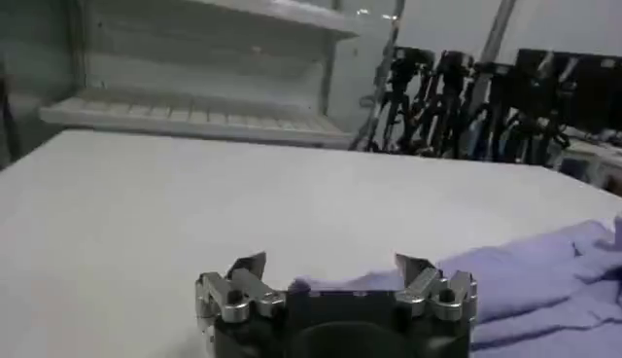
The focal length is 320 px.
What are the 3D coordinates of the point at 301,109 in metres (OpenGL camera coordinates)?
(-0.044, 0.318, -1.390)

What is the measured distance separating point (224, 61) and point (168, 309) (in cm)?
117.9

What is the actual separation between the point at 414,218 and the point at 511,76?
50.24 inches

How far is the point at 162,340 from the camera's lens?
0.221 metres

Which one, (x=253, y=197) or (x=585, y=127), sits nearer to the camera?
(x=253, y=197)

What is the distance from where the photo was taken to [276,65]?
1.314 metres

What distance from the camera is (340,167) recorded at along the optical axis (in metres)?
0.622

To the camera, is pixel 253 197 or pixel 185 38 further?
pixel 185 38

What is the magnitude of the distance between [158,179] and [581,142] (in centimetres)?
212.2

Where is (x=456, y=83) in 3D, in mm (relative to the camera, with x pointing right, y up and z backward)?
(616, 426, -1364)

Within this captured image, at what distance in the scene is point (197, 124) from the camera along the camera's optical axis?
96.8cm

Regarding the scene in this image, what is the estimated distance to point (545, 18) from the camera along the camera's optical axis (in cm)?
189.2

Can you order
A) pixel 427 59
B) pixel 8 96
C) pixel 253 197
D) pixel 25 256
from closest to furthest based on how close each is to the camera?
pixel 25 256 → pixel 253 197 → pixel 8 96 → pixel 427 59

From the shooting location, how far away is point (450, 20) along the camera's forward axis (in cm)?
172.3

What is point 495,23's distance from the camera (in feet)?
5.955

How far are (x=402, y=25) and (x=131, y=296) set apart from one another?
175.9cm

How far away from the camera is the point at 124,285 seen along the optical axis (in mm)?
260

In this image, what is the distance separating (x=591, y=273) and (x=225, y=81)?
1239 mm

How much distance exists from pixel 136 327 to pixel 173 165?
1.029ft

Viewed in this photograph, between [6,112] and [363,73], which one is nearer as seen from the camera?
[6,112]

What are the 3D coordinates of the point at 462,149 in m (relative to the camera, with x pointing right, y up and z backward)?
(0.771, 0.173, -1.642)

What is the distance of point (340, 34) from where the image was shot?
1272 mm

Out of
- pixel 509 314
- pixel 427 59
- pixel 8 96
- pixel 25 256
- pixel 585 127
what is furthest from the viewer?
pixel 585 127
